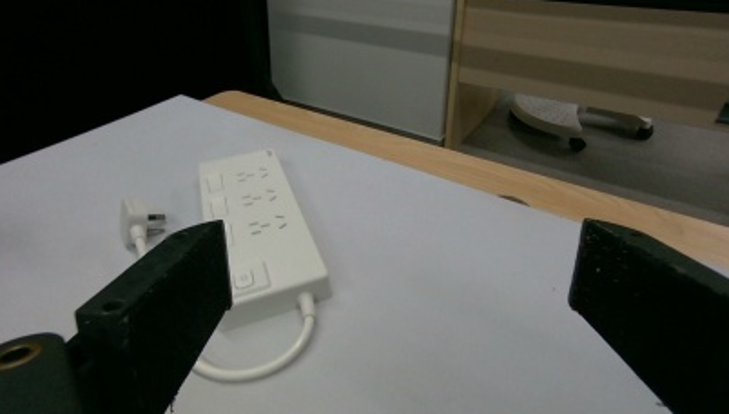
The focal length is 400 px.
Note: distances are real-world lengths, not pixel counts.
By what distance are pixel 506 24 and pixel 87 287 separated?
1.395 m

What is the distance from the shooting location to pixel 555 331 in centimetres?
27.7

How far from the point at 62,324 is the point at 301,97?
1.742 metres

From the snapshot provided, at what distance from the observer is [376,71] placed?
163.8 centimetres

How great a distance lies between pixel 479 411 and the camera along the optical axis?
9.23 inches

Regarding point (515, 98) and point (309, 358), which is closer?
point (309, 358)

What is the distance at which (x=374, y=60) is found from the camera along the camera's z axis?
1.614 metres

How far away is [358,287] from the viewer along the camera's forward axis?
1.036 feet

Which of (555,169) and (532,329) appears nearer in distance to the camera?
(532,329)

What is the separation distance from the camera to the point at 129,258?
35.3 centimetres

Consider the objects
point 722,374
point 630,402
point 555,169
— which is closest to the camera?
point 722,374

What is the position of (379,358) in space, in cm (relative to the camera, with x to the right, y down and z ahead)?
(1.0, 10.2, 26.5)

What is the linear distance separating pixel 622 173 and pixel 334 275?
5.271ft

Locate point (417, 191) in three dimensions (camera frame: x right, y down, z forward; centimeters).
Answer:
(5.7, -1.6, 42.0)

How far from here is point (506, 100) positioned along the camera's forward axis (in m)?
2.082

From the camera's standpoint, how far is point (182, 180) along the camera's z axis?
454mm

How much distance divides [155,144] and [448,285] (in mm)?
434

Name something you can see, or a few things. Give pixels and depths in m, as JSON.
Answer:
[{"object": "white plug", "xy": [135, 216], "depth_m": 0.349}, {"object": "white power strip", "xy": [258, 231], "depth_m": 0.337}]
